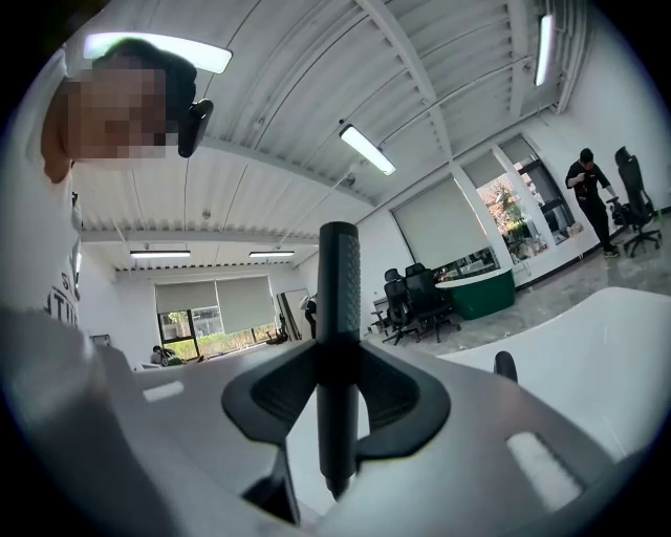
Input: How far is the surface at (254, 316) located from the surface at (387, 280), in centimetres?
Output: ~392.2 cm
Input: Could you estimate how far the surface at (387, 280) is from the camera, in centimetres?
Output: ~225.3 cm
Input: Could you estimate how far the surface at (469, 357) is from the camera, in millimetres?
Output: ~540 mm
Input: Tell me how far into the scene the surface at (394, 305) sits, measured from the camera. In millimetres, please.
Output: ~2149 mm
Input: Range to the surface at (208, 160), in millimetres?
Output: ~1285 mm
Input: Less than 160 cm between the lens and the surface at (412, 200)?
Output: No
